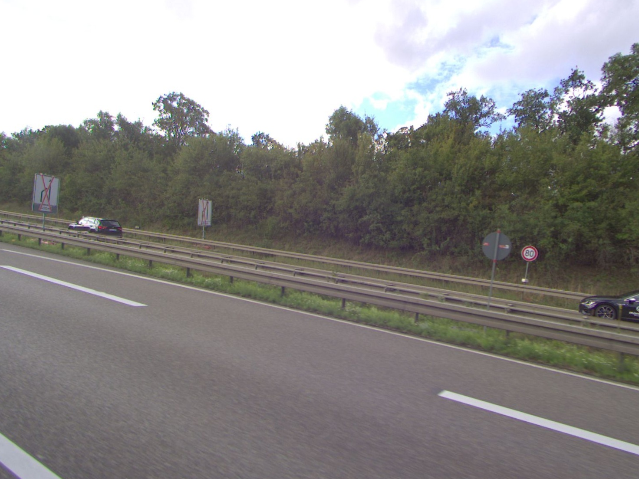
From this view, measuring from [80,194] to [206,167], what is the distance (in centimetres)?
1759

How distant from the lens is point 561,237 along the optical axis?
2314 cm

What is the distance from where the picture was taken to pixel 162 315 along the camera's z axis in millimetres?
7751

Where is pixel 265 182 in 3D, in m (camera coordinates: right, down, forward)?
(-4.68, -4.73, 37.67)

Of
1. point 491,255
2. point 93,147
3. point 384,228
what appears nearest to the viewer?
point 491,255

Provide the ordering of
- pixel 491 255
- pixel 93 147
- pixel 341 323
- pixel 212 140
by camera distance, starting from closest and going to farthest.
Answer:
1. pixel 341 323
2. pixel 491 255
3. pixel 212 140
4. pixel 93 147

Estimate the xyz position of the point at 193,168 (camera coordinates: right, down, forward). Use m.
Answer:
(-12.25, -6.72, 42.79)

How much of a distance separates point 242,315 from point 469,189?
75.0ft

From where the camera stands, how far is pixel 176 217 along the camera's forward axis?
40.4m

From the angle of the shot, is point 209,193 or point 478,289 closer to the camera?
point 478,289

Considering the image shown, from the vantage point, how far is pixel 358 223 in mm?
29575

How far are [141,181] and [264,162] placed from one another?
14.2 meters

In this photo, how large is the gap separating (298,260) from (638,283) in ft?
62.2

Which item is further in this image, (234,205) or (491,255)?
(234,205)

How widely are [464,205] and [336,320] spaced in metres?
18.7

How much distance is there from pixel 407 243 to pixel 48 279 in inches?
819

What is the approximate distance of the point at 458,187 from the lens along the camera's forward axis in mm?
27530

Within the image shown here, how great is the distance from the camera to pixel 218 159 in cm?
4613

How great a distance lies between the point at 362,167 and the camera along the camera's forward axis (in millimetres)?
32599

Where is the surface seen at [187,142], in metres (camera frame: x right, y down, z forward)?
(-13.17, -9.29, 44.00)

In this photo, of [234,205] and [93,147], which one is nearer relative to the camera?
[234,205]

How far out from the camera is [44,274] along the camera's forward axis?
36.7 feet

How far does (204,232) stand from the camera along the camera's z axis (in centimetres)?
3700
